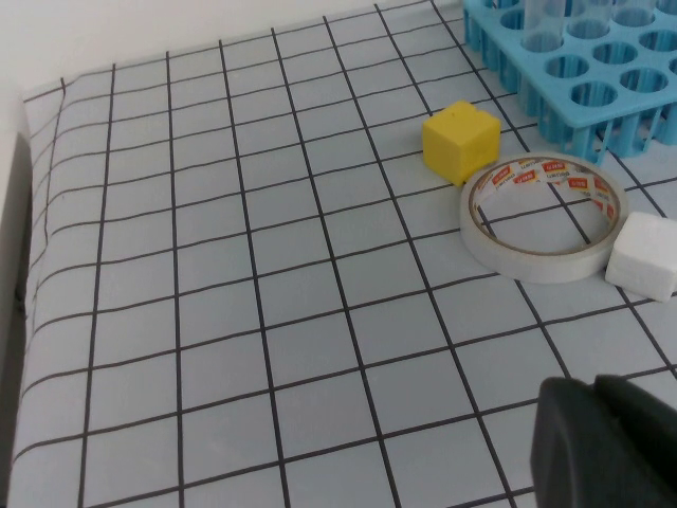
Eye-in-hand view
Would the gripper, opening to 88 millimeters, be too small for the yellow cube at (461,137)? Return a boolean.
False
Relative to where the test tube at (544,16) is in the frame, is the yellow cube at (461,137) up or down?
down
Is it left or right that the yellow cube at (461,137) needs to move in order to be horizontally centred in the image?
left
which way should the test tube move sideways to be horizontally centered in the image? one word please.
left
